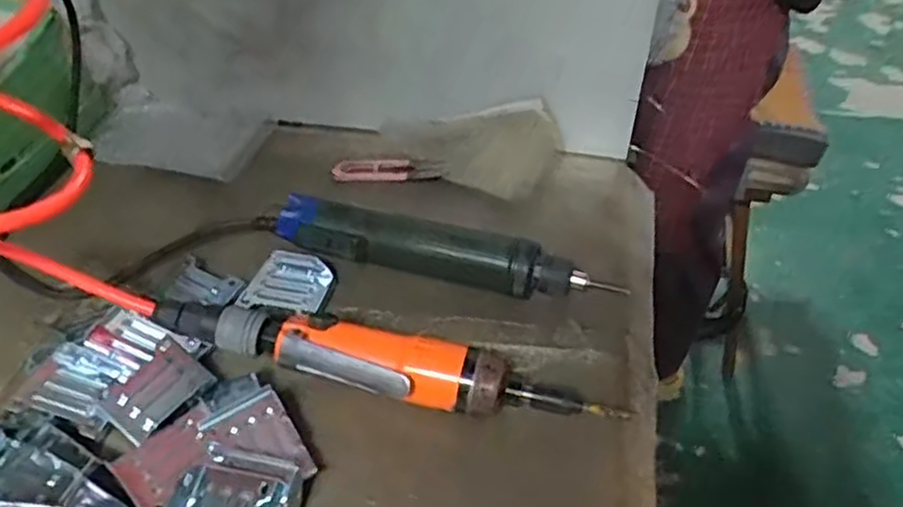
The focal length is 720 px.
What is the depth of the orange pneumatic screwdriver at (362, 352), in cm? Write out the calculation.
Edge pixels: (151, 315), (632, 415)
Physical span parallel to the image plane ~ 31.0 cm
Apparent span = sqrt((632 - 151)**2 + (415 - 315)**2) = 491 px
Depth = focal length * physical span / apparent span = 720 * 31.0 / 491 = 45.5 cm
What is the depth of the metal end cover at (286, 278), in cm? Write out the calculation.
Edge pixels: (235, 303), (335, 275)
Physical span parallel to the image plane ~ 7.6 cm
Apparent span = sqrt((335 - 235)**2 + (303 - 275)**2) = 104 px
Depth = focal length * physical span / apparent span = 720 * 7.6 / 104 = 52.6 cm
